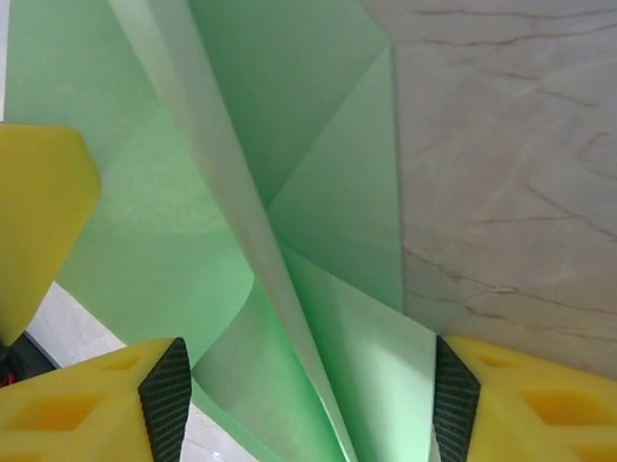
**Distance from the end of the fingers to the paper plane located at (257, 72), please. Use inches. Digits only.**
2.3

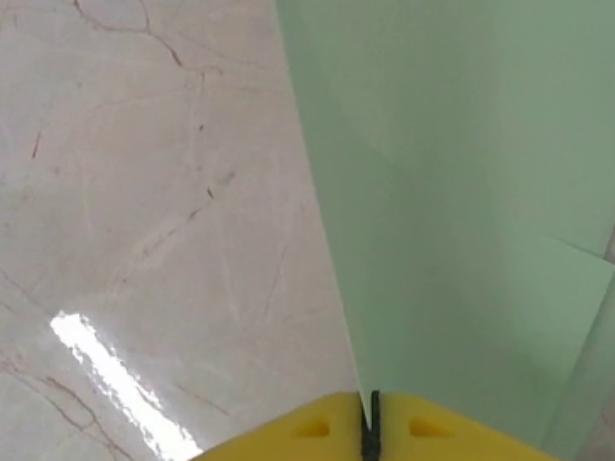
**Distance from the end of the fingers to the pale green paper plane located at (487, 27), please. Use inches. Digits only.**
3.0

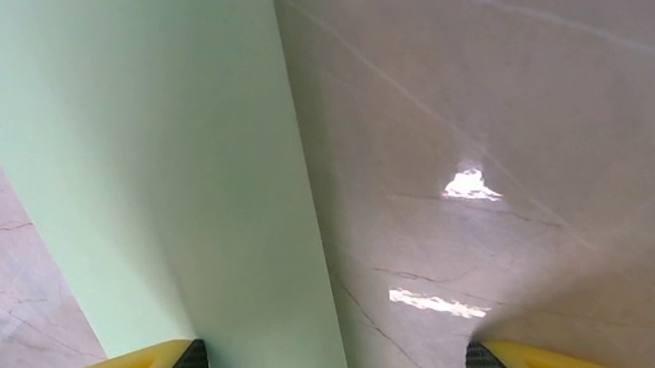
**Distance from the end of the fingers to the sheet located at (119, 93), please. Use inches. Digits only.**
2.5

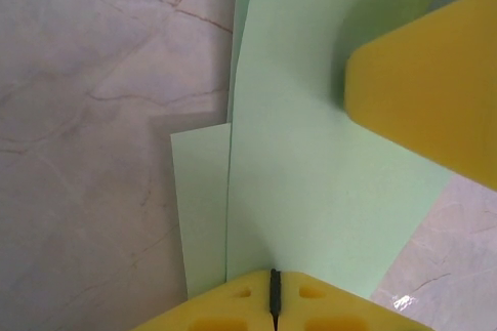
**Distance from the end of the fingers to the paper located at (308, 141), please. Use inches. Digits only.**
1.4

